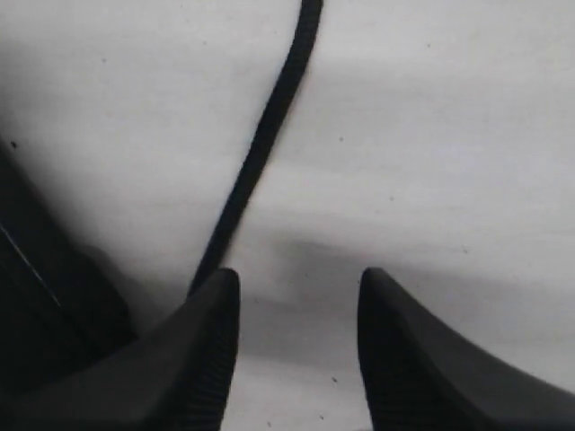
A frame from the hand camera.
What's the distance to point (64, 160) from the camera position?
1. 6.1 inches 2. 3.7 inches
1. 6.1 inches
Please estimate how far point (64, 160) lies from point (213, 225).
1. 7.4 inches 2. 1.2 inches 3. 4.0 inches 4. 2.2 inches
4. 2.2 inches
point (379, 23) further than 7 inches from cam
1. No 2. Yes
1. No
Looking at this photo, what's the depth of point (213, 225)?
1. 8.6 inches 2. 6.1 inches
2. 6.1 inches
